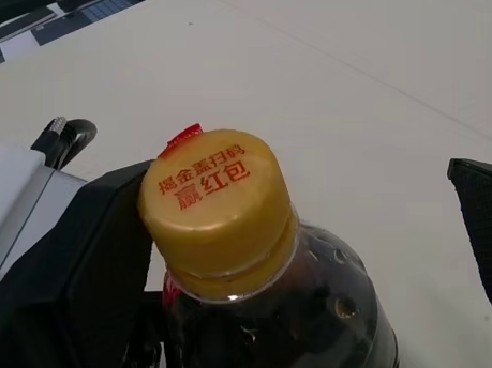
the yellow cap at (x=214, y=209) width: 3 cm
the yellow cap at (x=214, y=209) camera range: 7 cm
